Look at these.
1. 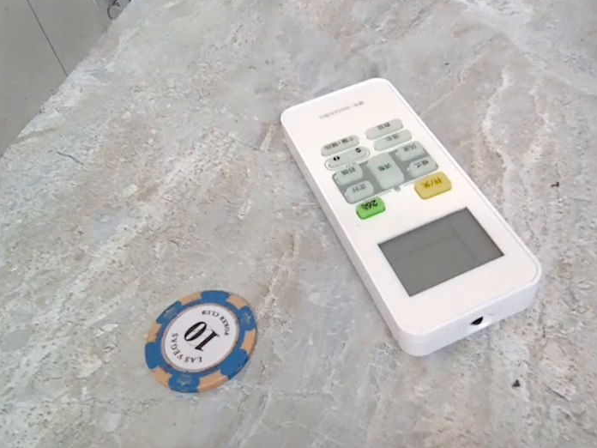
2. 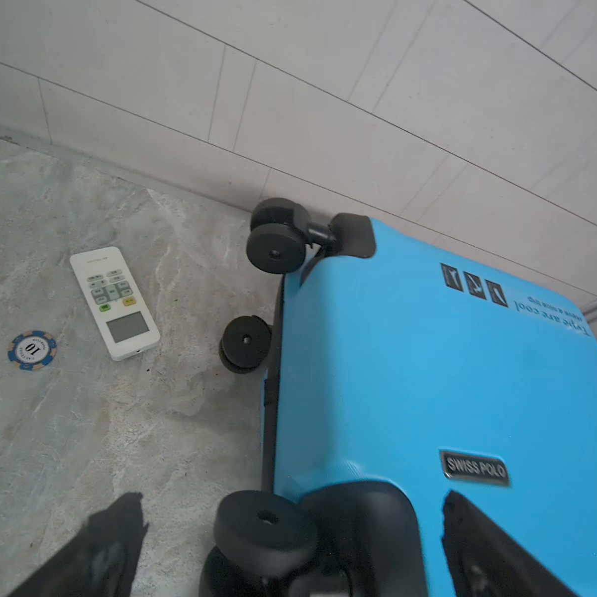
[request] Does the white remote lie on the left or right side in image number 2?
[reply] left
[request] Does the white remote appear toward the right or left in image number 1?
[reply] right
